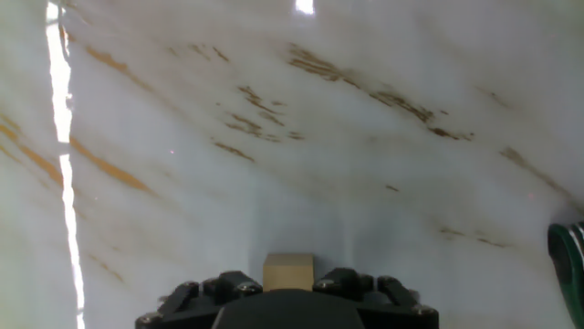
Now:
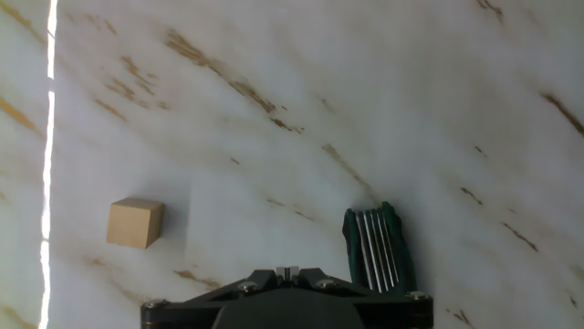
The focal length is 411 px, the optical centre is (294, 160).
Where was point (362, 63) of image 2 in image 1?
[533, 41]
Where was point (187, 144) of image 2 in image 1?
[331, 178]
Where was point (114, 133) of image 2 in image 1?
[242, 179]
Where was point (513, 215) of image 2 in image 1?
out of view
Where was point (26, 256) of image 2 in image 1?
out of view
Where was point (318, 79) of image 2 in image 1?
[480, 70]
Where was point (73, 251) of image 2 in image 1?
out of view
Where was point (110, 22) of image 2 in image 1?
[220, 49]
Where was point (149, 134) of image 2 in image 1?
[283, 173]
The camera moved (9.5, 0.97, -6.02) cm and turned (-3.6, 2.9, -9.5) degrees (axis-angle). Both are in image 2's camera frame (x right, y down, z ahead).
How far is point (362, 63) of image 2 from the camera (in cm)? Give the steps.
Same point in image 1: (533, 41)
Lens distortion: small
Without the rotation = (533, 41) rotated by (3.6, -2.9, 9.5) degrees = (528, 56)
Parallax in x = 528 - 362 = 166 px
Pixels from centre = 528 - 294 = 234 px
Depth = (focal length · move right - pixels from centre · move ahead) / parallax = (411 · 9.5 - 234 · (-6.02)) / 166 = (3904.5 - (-1408.68)) / 166 = 5313.18 / 166 = 32.0 cm
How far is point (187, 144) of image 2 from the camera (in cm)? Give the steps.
Same point in image 1: (331, 178)
Lens distortion: small
Without the rotation = (331, 178) rotated by (3.6, -2.9, 9.5) degrees = (309, 156)
Parallax in x = 309 - 187 = 122 px
Pixels from centre = 309 - 294 = 15 px
Depth = (focal length · move right - pixels from centre · move ahead) / parallax = (411 · 9.5 - 15 · (-6.02)) / 122 = (3904.5 - (-90.3)) / 122 = 3994.8 / 122 = 32.7 cm
